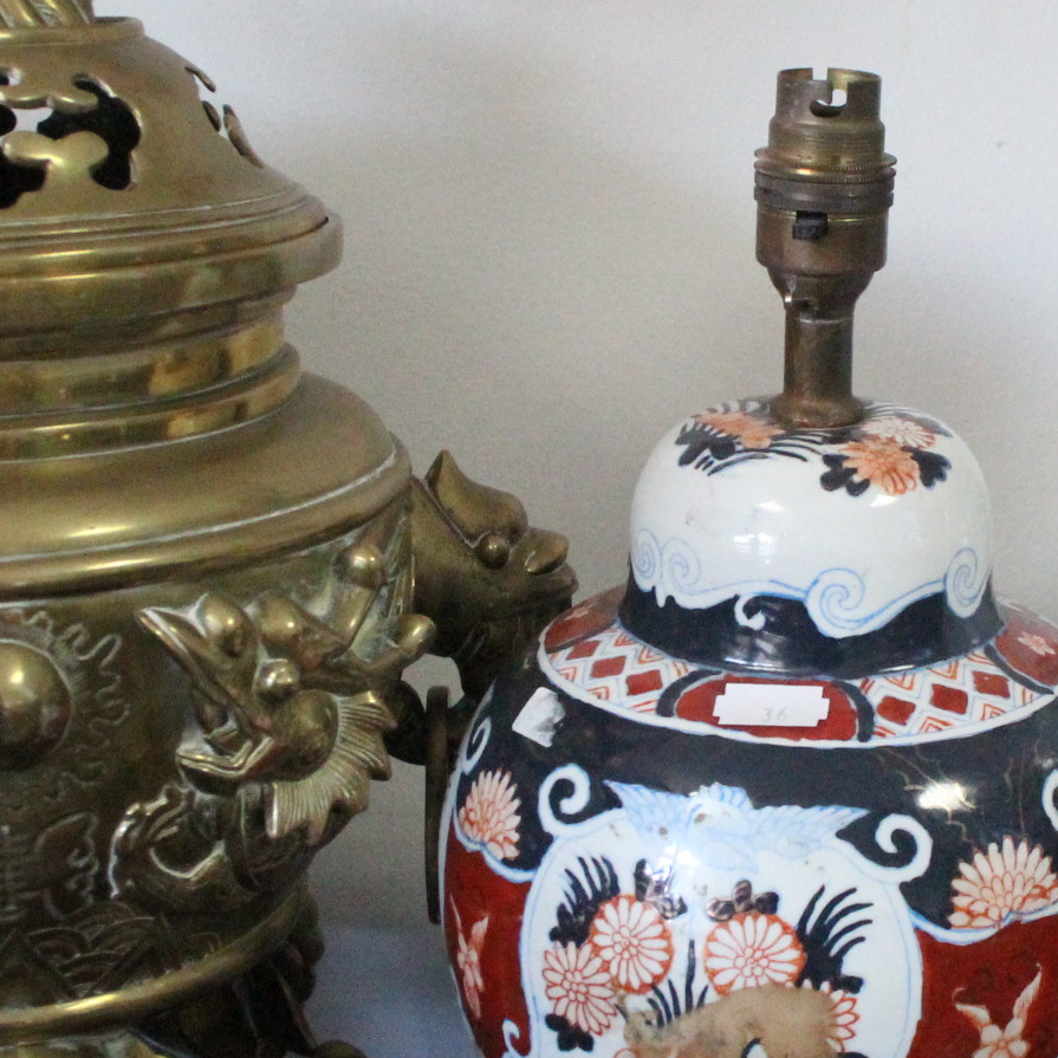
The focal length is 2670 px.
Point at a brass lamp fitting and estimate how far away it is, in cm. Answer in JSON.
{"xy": [823, 233], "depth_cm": 68.1}
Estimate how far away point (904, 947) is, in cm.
63.7
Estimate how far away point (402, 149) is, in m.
0.813
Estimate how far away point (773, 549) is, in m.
0.668
